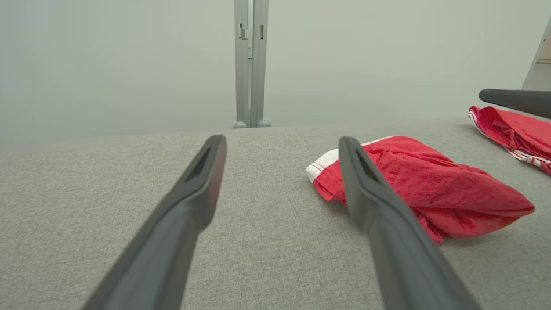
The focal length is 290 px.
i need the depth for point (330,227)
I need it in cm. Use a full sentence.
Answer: Looking through the camera, point (330,227) is about 28.9 cm away.
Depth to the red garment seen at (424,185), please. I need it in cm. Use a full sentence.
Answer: From where the picture was taken, the red garment seen at (424,185) is about 25.7 cm away.
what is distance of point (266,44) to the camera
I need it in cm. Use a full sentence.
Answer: Point (266,44) appears at a camera distance of 71.0 cm.
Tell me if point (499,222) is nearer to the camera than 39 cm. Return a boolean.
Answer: True
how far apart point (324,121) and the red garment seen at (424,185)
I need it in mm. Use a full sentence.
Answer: The real-world distance between point (324,121) and the red garment seen at (424,185) is approximately 630 mm.
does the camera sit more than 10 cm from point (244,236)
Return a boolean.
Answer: True
